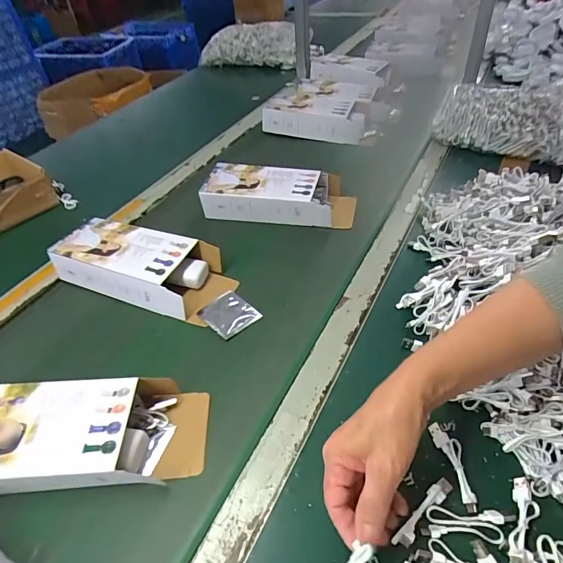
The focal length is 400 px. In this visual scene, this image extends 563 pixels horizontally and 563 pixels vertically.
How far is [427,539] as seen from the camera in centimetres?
31.8

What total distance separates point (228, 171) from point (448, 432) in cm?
53.5

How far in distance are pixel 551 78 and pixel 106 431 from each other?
1240mm

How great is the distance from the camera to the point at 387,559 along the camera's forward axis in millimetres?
310

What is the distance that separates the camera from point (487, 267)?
48.5 centimetres

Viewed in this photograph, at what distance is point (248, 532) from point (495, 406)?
0.883 ft

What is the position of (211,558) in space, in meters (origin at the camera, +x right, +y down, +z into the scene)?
(-0.060, 0.238, 0.329)

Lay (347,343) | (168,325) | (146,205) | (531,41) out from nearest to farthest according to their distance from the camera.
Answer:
(347,343) → (168,325) → (146,205) → (531,41)

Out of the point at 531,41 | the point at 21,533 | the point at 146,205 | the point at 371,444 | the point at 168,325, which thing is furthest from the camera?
the point at 531,41

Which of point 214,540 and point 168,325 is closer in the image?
point 214,540

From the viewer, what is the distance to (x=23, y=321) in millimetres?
562

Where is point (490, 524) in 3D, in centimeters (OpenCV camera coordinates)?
(17.8, 20.7, 31.9)

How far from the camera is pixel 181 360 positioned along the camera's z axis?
490mm

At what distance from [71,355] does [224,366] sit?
0.703 feet

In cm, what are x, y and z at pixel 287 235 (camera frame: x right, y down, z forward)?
(1.2, -7.7, 67.4)

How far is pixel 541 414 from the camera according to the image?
14.81 inches

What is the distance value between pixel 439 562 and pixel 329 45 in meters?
1.90

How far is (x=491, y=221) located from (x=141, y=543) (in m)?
0.56

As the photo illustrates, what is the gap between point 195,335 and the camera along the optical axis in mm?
516

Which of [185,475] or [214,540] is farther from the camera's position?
[185,475]

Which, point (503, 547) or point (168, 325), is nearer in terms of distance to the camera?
point (503, 547)

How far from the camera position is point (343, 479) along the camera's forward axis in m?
0.29

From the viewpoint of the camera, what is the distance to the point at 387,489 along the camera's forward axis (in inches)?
10.74
